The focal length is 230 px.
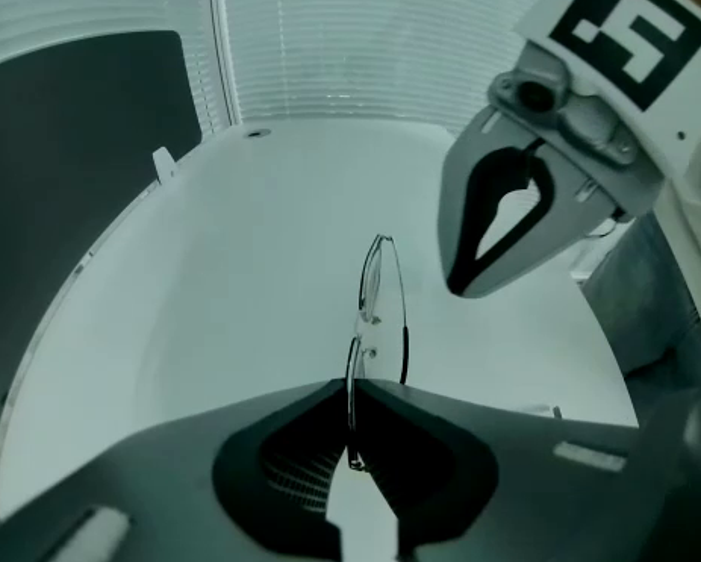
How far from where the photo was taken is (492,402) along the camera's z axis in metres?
0.14

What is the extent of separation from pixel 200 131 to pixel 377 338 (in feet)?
1.81

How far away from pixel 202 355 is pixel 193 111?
49.9 cm

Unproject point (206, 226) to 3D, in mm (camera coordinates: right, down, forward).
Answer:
(-172, -64, 243)

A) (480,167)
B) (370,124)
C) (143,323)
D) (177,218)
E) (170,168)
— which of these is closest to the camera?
(480,167)

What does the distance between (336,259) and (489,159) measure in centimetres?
14.9

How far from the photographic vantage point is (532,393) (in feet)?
0.45

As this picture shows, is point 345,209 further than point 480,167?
Yes

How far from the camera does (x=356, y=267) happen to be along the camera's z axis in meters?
0.21

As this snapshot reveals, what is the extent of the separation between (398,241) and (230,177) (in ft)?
0.93

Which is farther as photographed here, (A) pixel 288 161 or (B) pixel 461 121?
(B) pixel 461 121

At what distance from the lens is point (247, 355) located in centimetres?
15.6

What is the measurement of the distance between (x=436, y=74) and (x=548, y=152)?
2.093 ft

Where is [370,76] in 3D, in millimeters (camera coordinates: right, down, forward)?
(53, -547, 482)

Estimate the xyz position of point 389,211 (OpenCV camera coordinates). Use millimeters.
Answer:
(48, -85, 267)

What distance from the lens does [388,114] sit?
1.822 ft

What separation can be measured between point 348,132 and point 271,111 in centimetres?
28.9

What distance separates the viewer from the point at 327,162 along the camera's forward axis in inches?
13.86

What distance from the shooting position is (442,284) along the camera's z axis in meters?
0.20

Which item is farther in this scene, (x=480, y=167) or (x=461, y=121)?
(x=461, y=121)

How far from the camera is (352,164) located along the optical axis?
350 mm

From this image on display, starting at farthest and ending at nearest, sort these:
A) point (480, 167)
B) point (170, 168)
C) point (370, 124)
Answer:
point (370, 124) → point (170, 168) → point (480, 167)

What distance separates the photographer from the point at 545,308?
183mm
